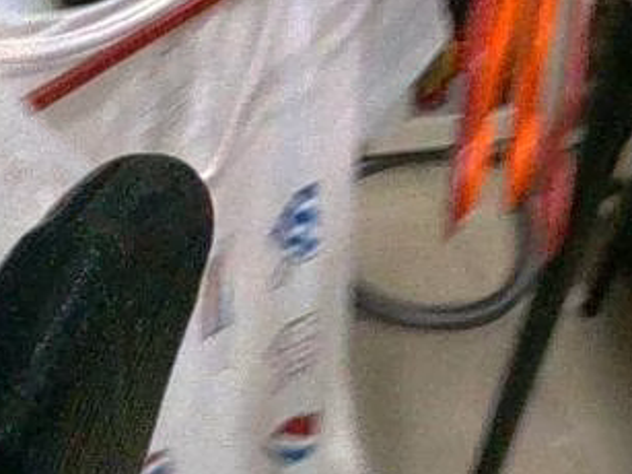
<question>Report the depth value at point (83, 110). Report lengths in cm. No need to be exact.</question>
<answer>31 centimetres.</answer>
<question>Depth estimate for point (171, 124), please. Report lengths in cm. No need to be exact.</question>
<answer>36 centimetres.</answer>
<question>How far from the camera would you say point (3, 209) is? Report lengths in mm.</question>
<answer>275 millimetres.</answer>
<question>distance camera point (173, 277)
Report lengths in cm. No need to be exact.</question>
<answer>9 centimetres.</answer>
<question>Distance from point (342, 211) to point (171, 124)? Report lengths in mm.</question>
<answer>144 millimetres.</answer>
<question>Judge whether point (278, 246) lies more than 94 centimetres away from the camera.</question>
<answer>No.</answer>
